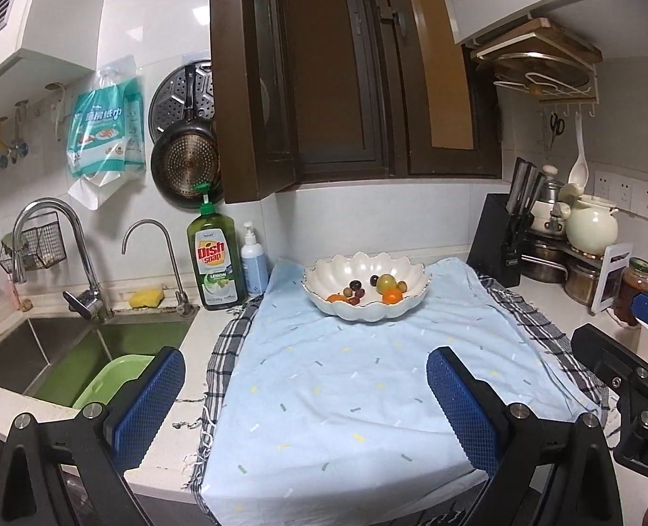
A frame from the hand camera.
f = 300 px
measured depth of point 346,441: 0.315 metres
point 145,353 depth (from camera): 0.685 metres
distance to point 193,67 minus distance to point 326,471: 0.286 metres
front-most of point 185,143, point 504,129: point 185,143
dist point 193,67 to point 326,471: 0.846 metres
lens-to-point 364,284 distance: 0.737 metres
